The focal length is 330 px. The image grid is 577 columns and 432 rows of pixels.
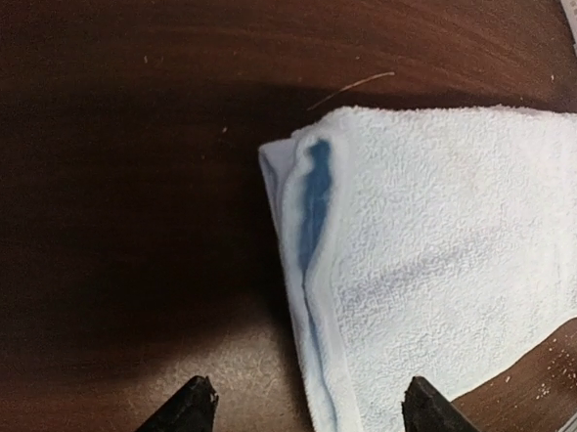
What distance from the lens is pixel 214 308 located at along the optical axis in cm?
12.6

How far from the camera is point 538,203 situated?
173mm

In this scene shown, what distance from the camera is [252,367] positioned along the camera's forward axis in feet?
0.43

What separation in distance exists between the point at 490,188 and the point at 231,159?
0.13 meters

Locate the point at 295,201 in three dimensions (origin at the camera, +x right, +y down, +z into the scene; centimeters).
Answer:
(0.3, -0.5, 11.6)

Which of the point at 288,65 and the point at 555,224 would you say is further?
the point at 555,224

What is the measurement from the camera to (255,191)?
0.13m

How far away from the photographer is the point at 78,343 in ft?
0.35

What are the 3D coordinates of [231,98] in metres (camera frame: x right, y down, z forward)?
(-0.023, -0.048, 0.126)

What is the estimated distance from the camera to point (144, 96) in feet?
0.38

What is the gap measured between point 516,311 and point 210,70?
22.0 cm

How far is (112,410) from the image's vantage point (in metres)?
0.11

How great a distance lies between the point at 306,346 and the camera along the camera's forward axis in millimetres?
120

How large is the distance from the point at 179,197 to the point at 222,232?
2.1 cm

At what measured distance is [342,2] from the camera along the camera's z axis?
5.60 inches

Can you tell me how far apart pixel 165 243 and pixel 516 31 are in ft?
0.96

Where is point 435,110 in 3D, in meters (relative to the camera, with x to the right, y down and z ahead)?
(0.069, -0.050, 0.140)

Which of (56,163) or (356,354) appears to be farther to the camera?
(356,354)

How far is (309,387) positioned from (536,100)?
10.39 inches

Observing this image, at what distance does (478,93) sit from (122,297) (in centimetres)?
22.3
